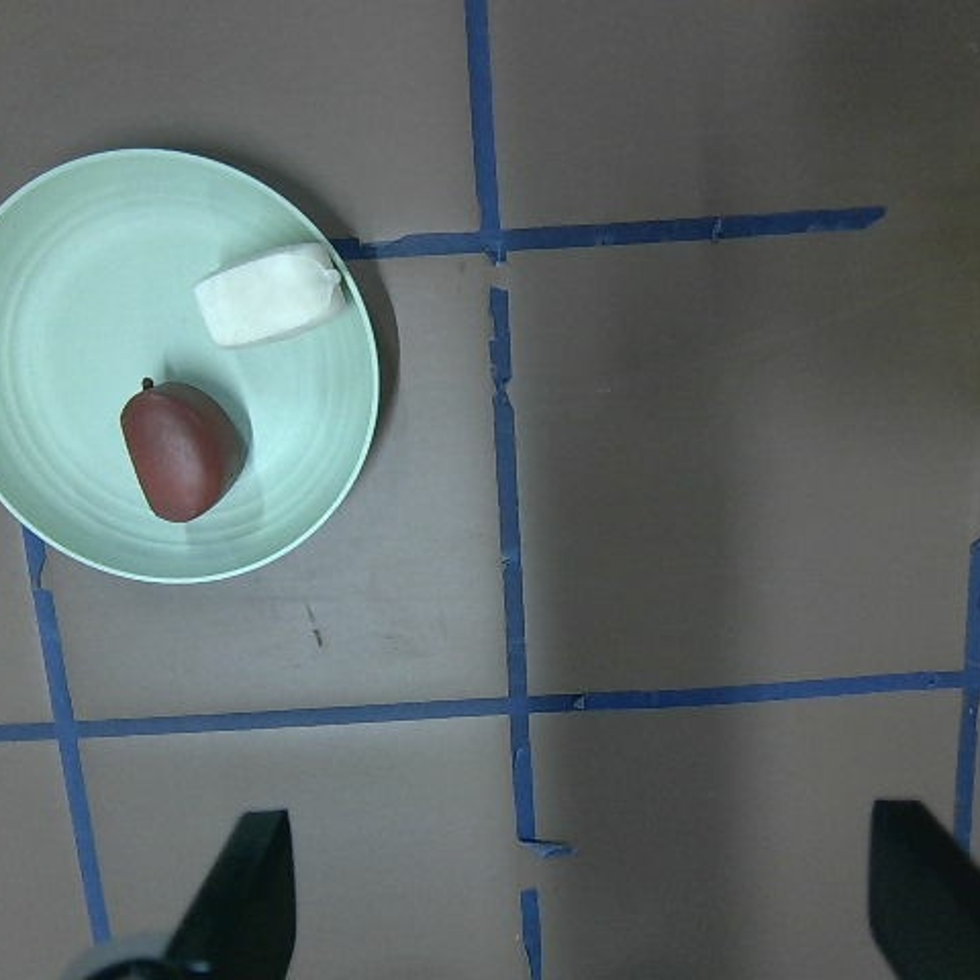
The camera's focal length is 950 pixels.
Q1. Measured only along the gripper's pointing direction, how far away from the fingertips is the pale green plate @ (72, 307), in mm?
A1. 301 millimeters

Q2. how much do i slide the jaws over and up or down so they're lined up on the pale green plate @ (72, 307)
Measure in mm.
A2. left by 218 millimeters and up by 112 millimeters

